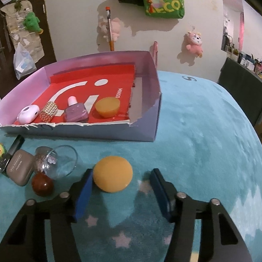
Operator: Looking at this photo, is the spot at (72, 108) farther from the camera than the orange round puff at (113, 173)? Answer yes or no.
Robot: yes
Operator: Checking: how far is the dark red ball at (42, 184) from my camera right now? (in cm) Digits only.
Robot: 9.2
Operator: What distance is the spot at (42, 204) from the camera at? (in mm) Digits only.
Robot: 56
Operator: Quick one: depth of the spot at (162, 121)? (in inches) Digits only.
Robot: 7.0
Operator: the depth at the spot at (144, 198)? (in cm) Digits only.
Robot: 10.5
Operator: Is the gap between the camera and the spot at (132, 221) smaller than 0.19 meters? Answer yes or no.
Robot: yes
